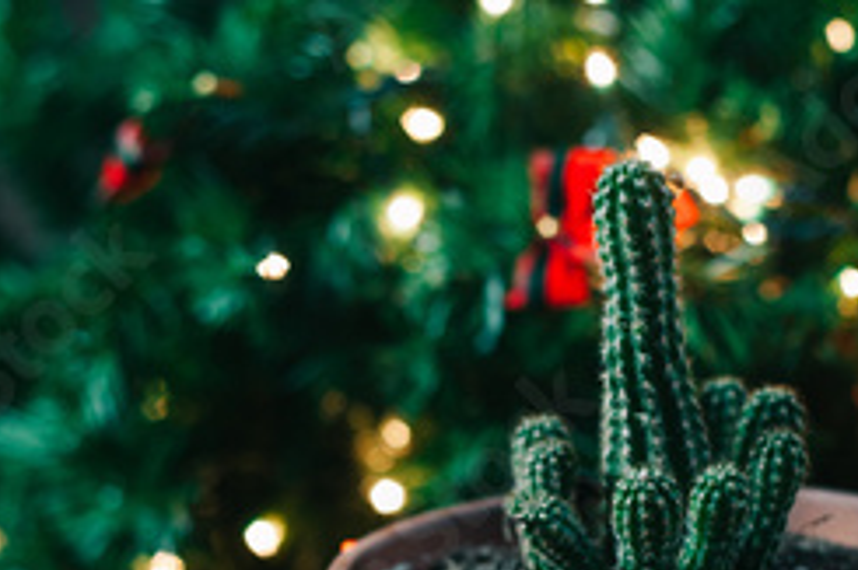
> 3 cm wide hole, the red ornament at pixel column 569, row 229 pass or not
No.
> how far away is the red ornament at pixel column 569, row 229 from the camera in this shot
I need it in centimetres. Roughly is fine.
76 cm.
